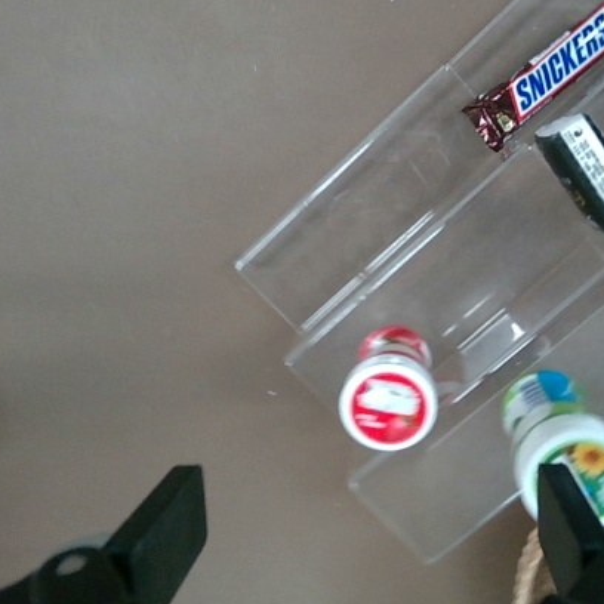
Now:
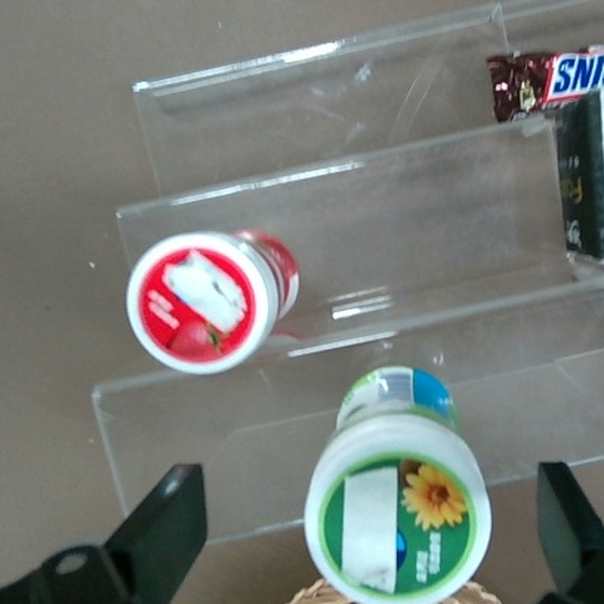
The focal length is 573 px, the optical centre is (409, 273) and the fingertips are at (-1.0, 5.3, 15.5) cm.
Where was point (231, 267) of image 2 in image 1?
[394, 376]
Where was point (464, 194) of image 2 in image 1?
[502, 228]
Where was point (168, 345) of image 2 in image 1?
[384, 439]
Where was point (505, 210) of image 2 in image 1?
[536, 221]
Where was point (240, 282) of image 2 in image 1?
[405, 381]
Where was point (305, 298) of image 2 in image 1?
[436, 351]
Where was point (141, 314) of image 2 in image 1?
[358, 429]
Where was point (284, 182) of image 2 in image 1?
[379, 285]
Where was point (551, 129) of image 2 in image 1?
[537, 150]
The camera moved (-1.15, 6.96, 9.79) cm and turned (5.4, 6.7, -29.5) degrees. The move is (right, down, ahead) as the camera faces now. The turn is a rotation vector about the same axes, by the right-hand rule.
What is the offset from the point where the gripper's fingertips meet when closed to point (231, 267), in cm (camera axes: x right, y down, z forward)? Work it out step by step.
Same point in image 1: (394, 376)
Lens distortion: small
Without the rotation = (394, 376) rotated by (-5.4, -6.7, 29.5) degrees = (264, 394)
Parallax in y = 394 − 267 = 127 px
Pixels from centre = 394 − 273 = 121 px
Depth = (focal length × move down − pixels from centre × move ahead) ÷ parallax = (573 × 6.96 − 121 × 9.79) ÷ 127 = (3988.08 − 1184.59) ÷ 127 = 2803.49 ÷ 127 = 22.1 cm
Right of the camera = (x − centre x) × depth ÷ focal length = (231 − 409) × 22.1 ÷ 573 = -6.9 cm
Down from the camera = (y − centre y) × depth ÷ focal length = (267 − 273) × 22.1 ÷ 573 = -0.2 cm
Offset = (right, down, depth) − fingertips = (-6.9, -0.2, 22.1) − (-1.0, 5.3, 15.5) = (-5.9, -5.5, 6.6) cm
Between the fingers? no
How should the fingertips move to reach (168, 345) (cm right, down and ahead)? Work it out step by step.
Same point in image 1: (384, 439)
Lens distortion: small
Without the rotation = (384, 439) rotated by (-5.4, -6.7, 29.5) degrees = (220, 448)
Parallax in y = 448 − 345 = 103 px
Pixels from centre = 448 − 273 = 175 px
Depth = (focal length × move down − pixels from centre × move ahead) ÷ parallax = (573 × 6.96 − 175 × 9.79) ÷ 103 = (3988.08 − 1713.25) ÷ 103 = 2274.83 ÷ 103 = 22.1 cm
Right of the camera = (x − centre x) × depth ÷ focal length = (168 − 409) × 22.1 ÷ 573 = -9.3 cm
Down from the camera = (y − centre y) × depth ÷ focal length = (345 − 273) × 22.1 ÷ 573 = 2.8 cm
Offset = (right, down, depth) − fingertips = (-9.3, 2.8, 22.1) − (-1.0, 5.3, 15.5) = (-8.3, -2.5, 6.6) cm
Between the fingers? no
